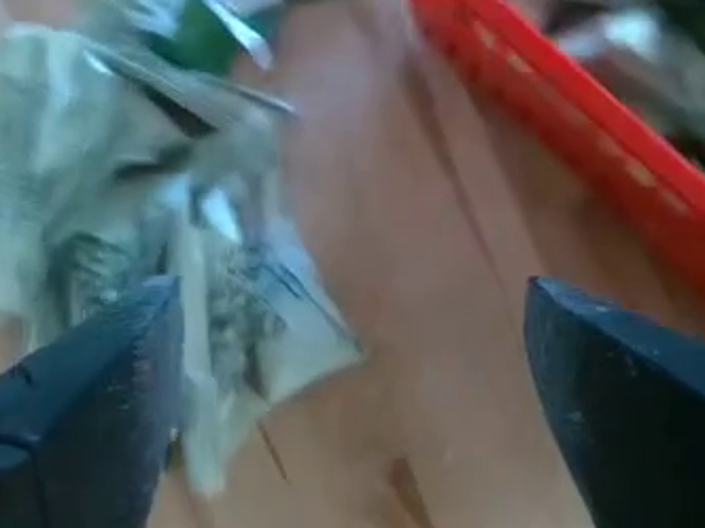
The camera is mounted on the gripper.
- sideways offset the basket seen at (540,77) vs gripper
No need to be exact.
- 0.03 m right.
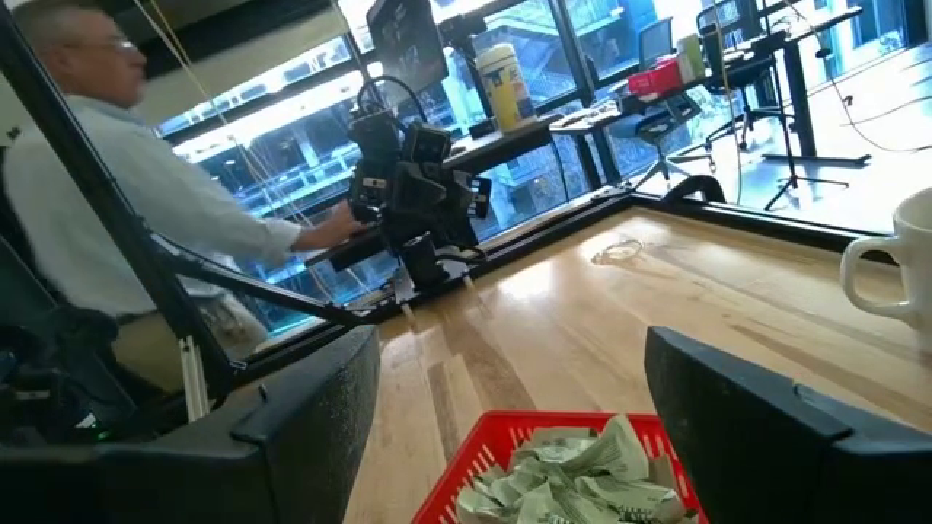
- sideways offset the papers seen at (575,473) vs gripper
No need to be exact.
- 0.05 m right.
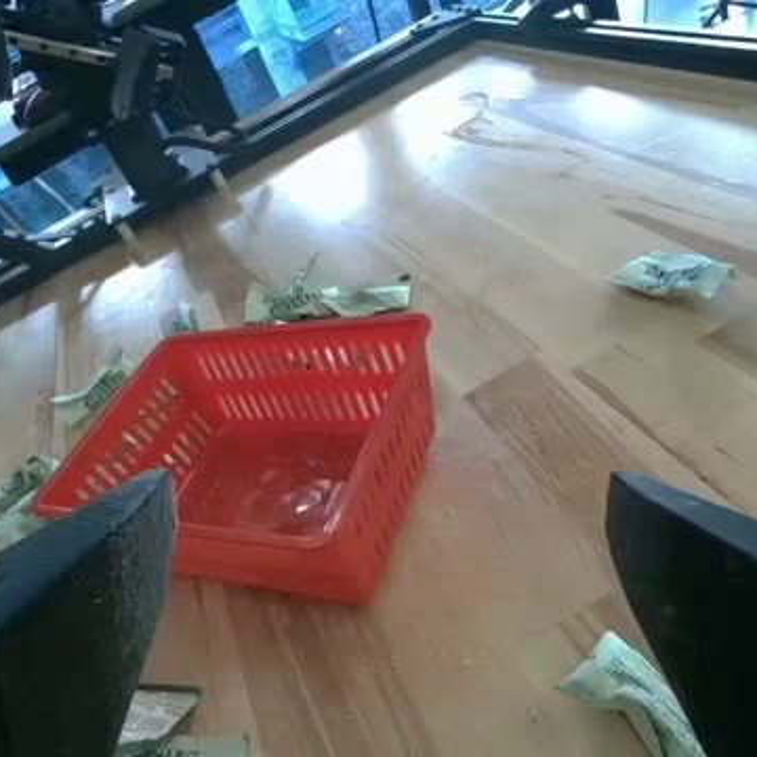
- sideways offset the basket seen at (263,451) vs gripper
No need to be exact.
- 0.05 m left.
